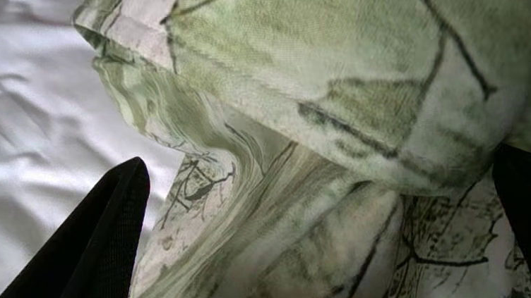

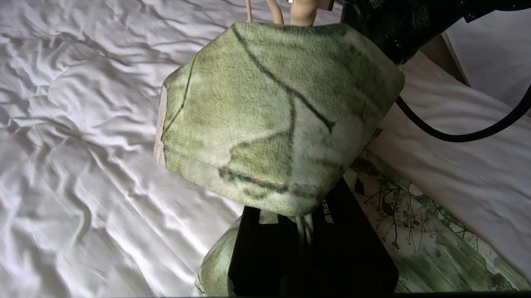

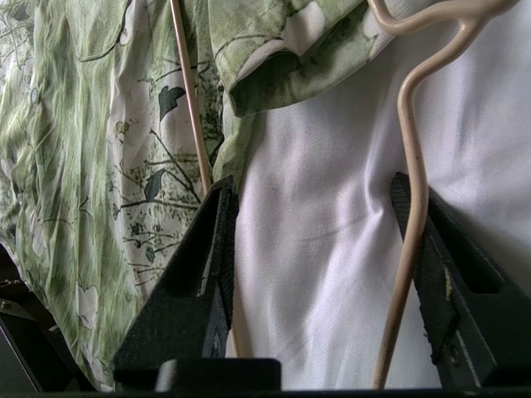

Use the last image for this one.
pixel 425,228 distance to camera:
3.7 inches.
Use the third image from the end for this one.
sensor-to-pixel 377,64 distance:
3.2 inches.
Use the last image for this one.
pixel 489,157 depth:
3.5 inches.
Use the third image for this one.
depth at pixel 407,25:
3.9 inches.
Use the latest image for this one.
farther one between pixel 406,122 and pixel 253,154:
Pixel 253,154.
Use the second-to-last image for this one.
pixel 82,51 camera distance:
18.1 inches.
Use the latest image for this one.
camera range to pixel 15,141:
14.4 inches.
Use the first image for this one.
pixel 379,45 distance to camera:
3.2 inches.
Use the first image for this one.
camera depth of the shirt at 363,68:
3.2 inches.
